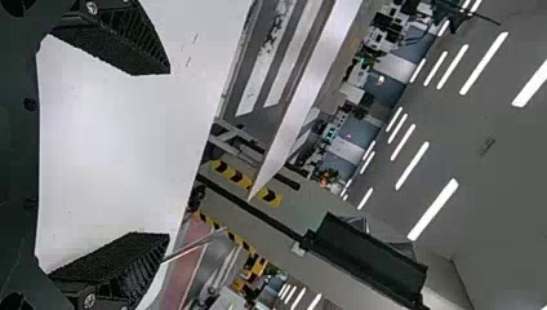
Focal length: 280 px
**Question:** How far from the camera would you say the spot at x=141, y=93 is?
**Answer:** 37.8 cm or so.

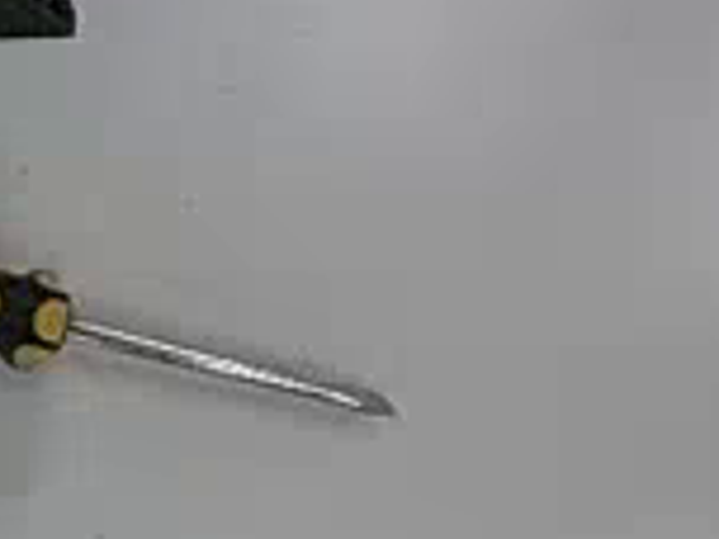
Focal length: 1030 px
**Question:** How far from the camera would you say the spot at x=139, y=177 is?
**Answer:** 24.1 cm or so.

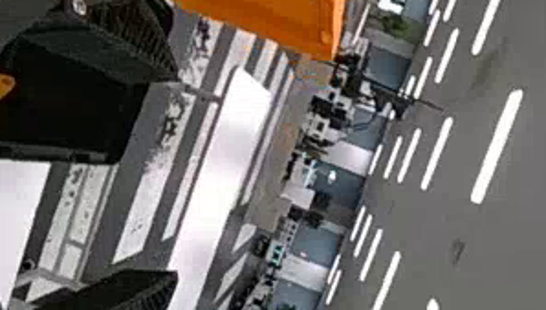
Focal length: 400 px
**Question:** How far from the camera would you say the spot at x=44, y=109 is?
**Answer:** 42.5 cm or so.

